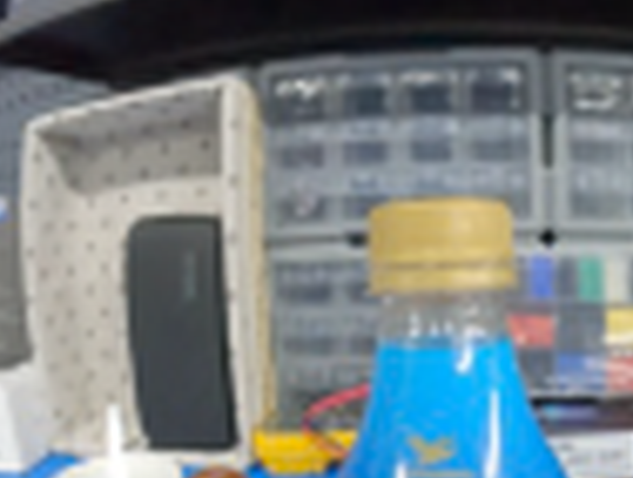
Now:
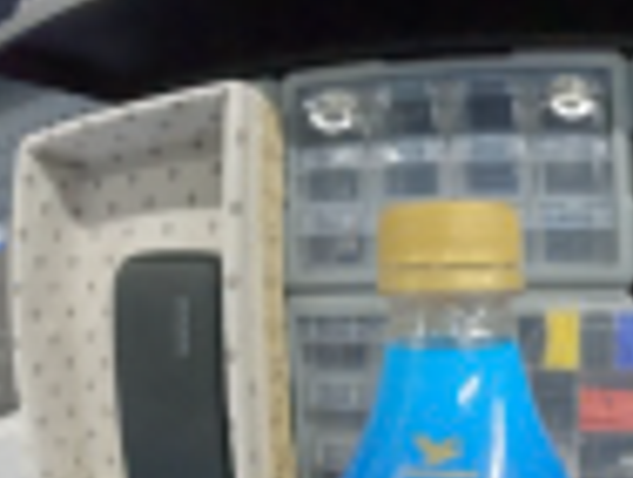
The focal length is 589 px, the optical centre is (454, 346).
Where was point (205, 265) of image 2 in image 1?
[207, 226]
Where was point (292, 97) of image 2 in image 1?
[267, 84]
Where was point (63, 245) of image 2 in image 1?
[64, 212]
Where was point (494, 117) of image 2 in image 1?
[434, 102]
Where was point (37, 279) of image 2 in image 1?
[45, 243]
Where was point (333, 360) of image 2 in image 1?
[304, 298]
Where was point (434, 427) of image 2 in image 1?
moved
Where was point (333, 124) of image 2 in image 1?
[301, 107]
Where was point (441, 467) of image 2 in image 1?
moved
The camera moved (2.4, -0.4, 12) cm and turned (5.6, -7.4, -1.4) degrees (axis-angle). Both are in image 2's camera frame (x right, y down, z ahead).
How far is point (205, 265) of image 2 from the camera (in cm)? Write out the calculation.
Same point in image 1: (207, 226)
Lens distortion: too large to triangulate
Depth by eye ≈ 37.8 cm
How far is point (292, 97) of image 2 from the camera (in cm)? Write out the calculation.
Same point in image 1: (267, 84)
Lens distortion: too large to triangulate
Depth by eye ≈ 44.5 cm
